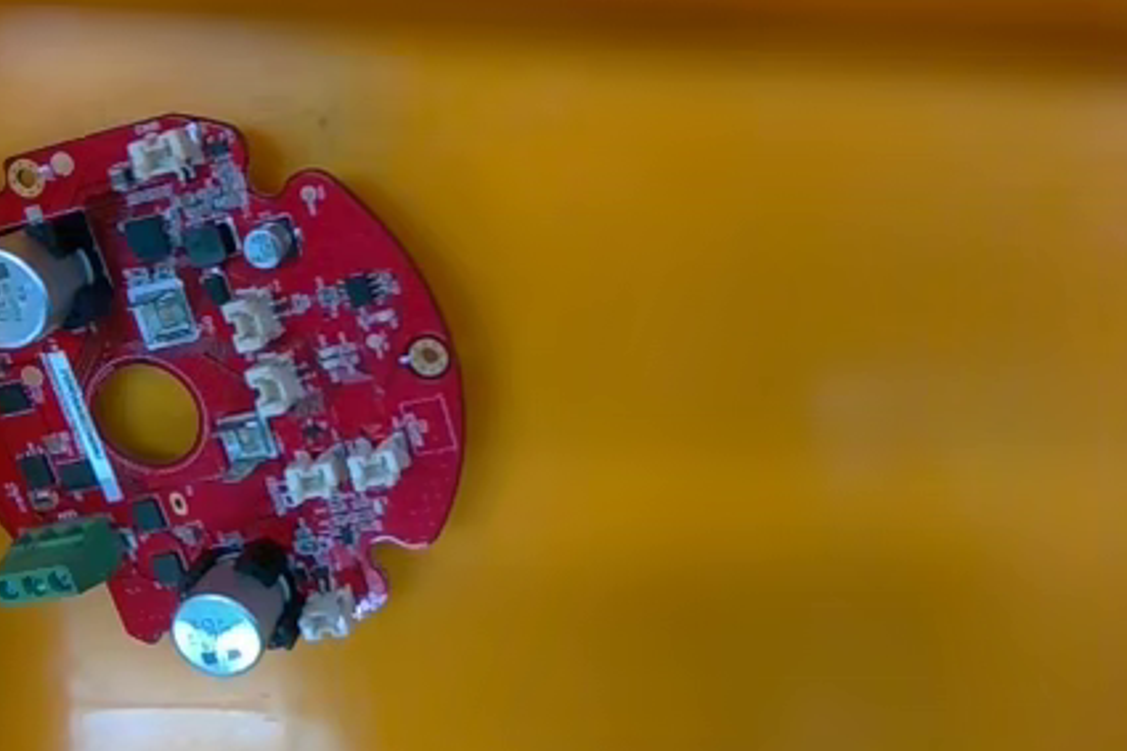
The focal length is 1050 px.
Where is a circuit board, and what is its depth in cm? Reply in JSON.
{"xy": [327, 399], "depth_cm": 17.0}
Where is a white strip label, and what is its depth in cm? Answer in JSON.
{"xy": [70, 399], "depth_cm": 17.5}
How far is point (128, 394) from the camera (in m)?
0.175
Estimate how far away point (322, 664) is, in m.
0.202
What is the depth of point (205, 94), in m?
0.167
